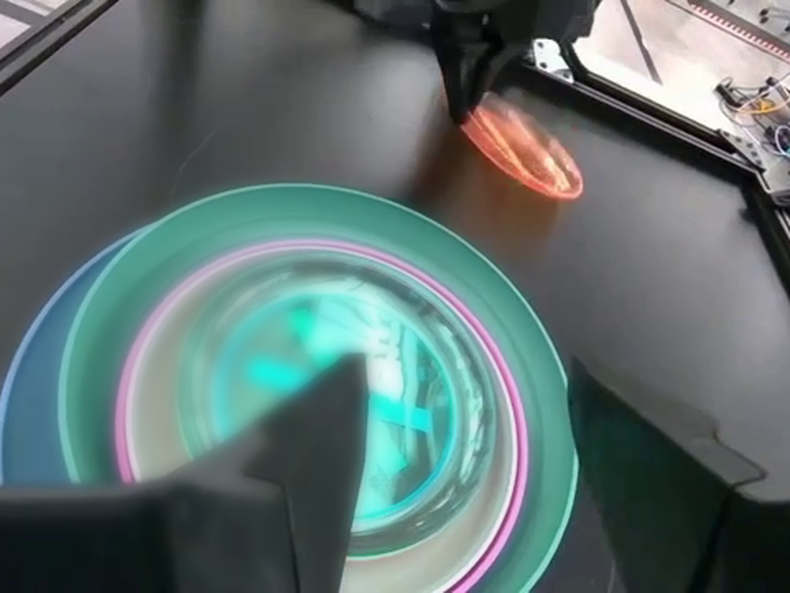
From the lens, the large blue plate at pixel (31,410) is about 227 mm away.
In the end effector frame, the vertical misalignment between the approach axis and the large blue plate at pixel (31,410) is 69 mm down.
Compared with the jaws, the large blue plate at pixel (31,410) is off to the left.
